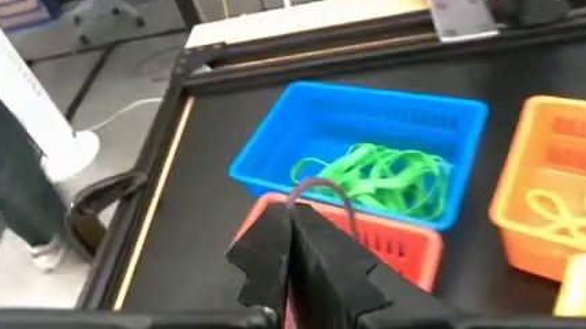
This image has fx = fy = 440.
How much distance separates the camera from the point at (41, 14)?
~2.92 m

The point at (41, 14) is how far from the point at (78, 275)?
~2.37 m

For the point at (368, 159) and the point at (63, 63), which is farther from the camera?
the point at (63, 63)

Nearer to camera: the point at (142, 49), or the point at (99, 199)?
the point at (99, 199)

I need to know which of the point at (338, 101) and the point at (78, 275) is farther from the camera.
the point at (78, 275)

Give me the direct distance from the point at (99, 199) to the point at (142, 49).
~2.29 m

